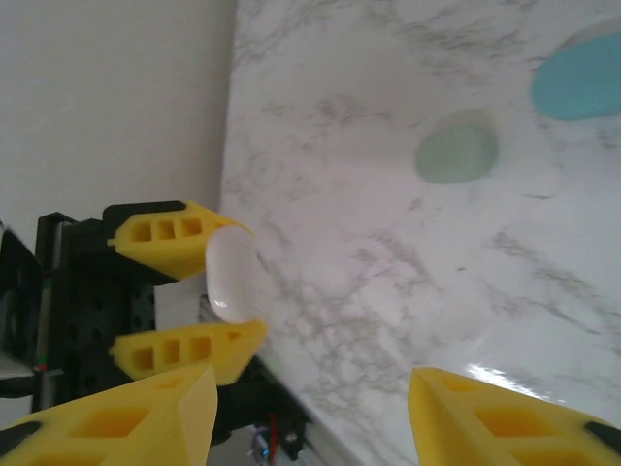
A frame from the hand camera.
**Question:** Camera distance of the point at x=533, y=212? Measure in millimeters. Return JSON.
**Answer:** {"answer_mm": 258}

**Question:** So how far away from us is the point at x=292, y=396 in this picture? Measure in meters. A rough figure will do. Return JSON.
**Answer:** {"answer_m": 0.51}

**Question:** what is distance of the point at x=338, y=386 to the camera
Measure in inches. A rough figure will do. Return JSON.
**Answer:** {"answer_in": 17}

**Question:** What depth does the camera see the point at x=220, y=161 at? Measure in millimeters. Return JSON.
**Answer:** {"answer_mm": 780}

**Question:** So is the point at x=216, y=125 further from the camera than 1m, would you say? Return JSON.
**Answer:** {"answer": false}

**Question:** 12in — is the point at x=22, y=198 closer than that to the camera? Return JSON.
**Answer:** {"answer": false}

